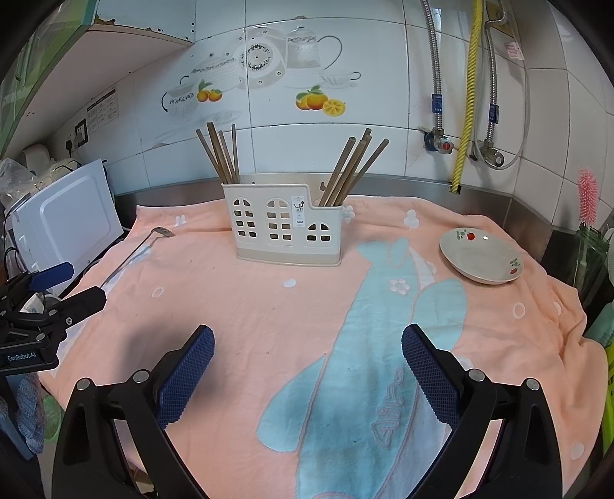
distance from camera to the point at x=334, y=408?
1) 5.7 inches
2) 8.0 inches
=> 2)
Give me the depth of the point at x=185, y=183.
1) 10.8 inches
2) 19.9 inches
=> 2)
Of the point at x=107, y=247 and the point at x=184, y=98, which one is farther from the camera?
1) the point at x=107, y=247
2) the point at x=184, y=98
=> 1)
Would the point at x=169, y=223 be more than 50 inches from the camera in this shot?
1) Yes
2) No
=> 2)
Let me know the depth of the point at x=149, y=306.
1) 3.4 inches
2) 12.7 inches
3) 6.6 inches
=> 2)
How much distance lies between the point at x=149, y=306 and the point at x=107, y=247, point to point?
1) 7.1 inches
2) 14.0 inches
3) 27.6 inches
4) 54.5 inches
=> 2)
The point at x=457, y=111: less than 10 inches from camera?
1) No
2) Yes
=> 1)
